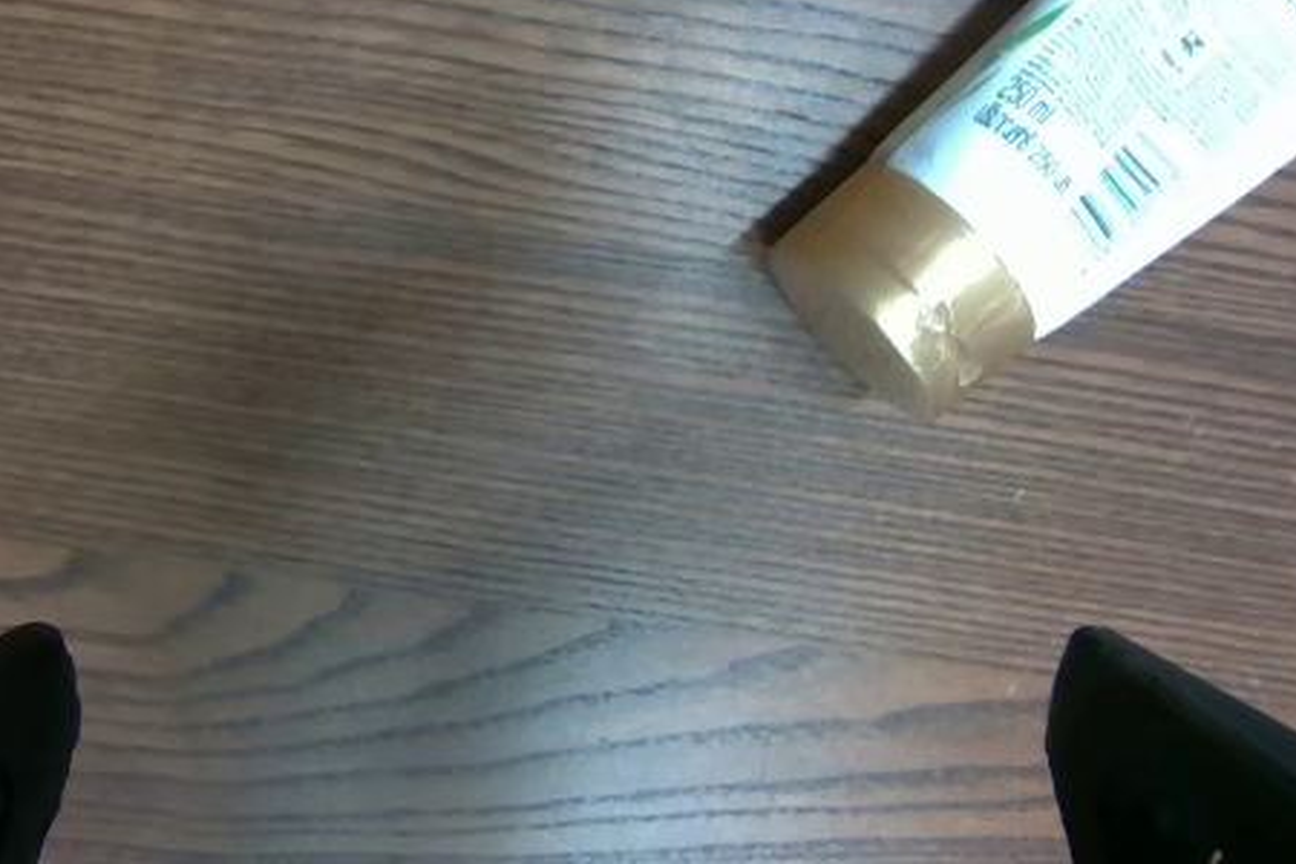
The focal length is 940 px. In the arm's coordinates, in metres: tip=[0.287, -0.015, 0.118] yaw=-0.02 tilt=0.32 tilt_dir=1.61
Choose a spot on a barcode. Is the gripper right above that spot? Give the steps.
Barcode: pixel (1110, 211)
Spot straight below the gripper: (556, 416)
Offset right in the image ≈ 0.102 m
Offset up in the image ≈ 0.049 m
Image right, in the arm's axes = (cos(yaw), sin(yaw)) = (cos(-0.02), sin(-0.02)) = (1.000, -0.020)
Image up, in the arm's axes = (-sin(yaw), cos(yaw)) = (0.020, 1.000)
Move = offset right × image right + offset up × image up = 0.102 × (1.000, -0.020) + 0.049 × (0.020, 1.000) = (0.103, 0.047) m
Target = tip + move = (0.287, -0.015) + (0.103, 0.047) = (0.390, 0.032) m
Length of the move = √(0.103² + 0.047²) = 0.113 m
Lined up (within 0.02 m)? 0.113 ≥ 0.02, so no
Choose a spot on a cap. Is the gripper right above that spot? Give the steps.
Cap: pixel (894, 277)
Spot straight below the gripper: (556, 416)
Offset right in the image ≈ 0.063 m
Offset up in the image ≈ 0.036 m
Image right, in the arm's axes = (cos(yaw), sin(yaw)) = (cos(-0.02), sin(-0.02)) = (1.000, -0.020)
Image up, in the arm's axes = (-sin(yaw), cos(yaw)) = (0.020, 1.000)
Move = offset right × image right + offset up × image up = 0.063 × (1.000, -0.020) + 0.036 × (0.020, 1.000) = (0.064, 0.035) m
Target = tip + move = (0.287, -0.015) + (0.064, 0.035) = (0.351, 0.020) m
Length of the move = √(0.064² + 0.035²) = 0.073 m
Lined up (within 0.02 m)? 0.073 ≥ 0.02, so no
